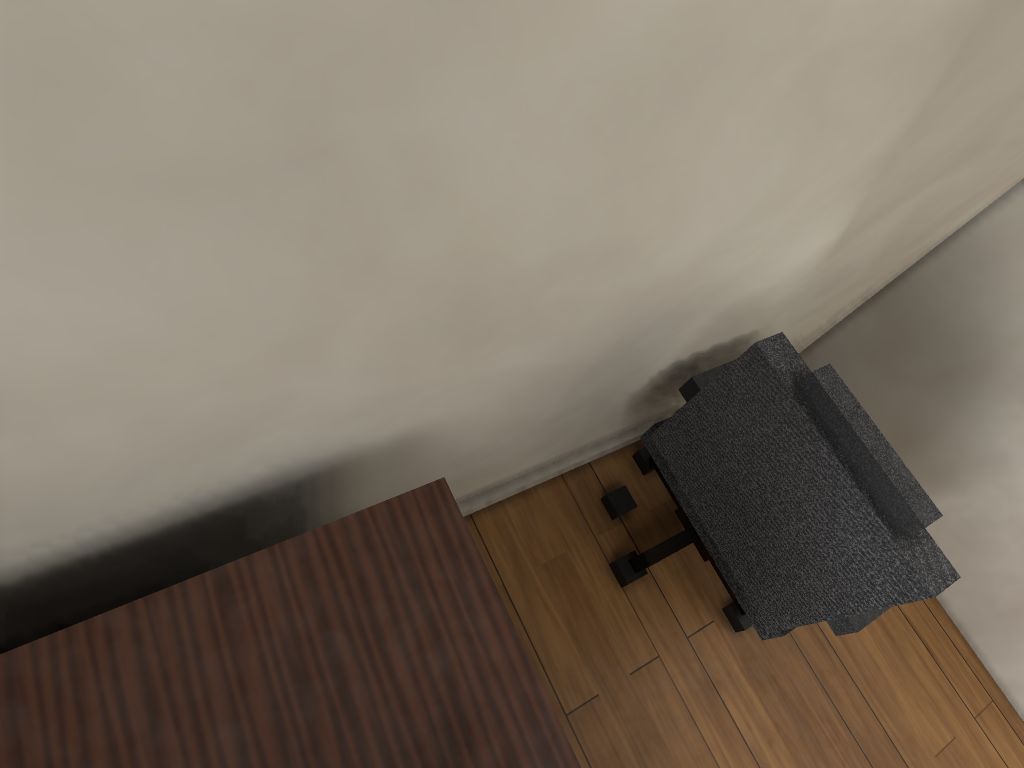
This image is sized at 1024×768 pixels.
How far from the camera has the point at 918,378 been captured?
7.723 ft

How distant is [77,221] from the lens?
50.7cm

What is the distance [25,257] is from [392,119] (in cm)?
32.4

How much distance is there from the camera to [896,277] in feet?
7.586

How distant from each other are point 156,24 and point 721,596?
237.6 centimetres

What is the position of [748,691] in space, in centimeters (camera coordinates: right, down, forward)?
(81.6, 106.1, 217.0)

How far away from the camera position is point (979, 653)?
8.107ft

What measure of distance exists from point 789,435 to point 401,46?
3.909 ft

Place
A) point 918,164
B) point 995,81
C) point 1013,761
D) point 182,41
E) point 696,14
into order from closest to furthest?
point 182,41
point 696,14
point 995,81
point 918,164
point 1013,761

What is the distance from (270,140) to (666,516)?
215.9cm

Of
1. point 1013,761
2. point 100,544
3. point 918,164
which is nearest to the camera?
point 100,544

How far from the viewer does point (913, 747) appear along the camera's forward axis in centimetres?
223.4

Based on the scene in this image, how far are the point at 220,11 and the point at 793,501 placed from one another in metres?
1.415

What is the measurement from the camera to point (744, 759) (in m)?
2.060

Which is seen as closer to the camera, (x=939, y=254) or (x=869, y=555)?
(x=869, y=555)

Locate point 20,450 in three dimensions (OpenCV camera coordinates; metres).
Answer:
(-0.576, 0.078, 0.736)

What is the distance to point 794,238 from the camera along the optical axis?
138.4cm

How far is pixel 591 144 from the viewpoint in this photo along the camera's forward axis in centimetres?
74.0

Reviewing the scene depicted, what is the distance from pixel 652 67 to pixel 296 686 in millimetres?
950

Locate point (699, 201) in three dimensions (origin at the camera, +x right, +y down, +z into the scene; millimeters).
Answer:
(300, -292, 1004)

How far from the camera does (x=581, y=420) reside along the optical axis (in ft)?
6.371

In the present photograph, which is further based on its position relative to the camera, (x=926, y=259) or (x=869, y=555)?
(x=926, y=259)

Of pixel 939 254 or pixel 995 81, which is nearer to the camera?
pixel 995 81
